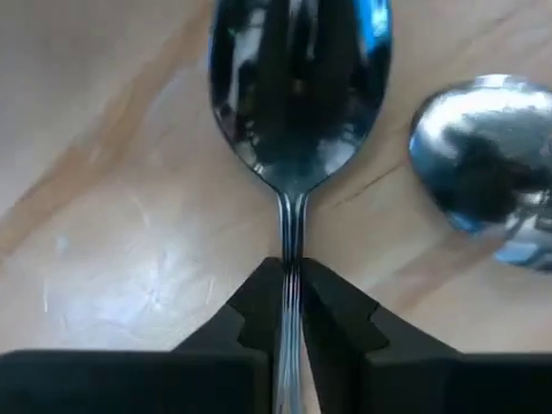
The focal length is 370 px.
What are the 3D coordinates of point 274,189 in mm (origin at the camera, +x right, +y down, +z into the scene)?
(-1, -5, 96)

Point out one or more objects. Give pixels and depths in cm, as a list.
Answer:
- shiny spoon [298,87]: 8.8 cm

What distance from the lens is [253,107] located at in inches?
3.51

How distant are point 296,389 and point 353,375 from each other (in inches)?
2.50

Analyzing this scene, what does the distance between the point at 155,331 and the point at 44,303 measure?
0.04 m

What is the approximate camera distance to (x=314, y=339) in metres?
0.09

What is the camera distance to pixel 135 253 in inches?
4.27

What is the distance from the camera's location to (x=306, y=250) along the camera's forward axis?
0.11 metres

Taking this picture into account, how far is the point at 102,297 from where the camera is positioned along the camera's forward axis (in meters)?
0.11

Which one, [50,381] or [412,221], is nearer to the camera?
[50,381]

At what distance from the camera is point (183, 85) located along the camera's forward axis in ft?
0.30

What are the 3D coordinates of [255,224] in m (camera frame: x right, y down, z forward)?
(-0.006, 0.005, 0.106)

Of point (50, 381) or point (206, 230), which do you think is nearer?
point (50, 381)

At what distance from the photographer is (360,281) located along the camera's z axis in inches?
4.45

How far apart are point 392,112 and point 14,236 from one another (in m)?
0.11

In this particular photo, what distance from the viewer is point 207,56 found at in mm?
89

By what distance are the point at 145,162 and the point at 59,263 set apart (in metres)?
0.04
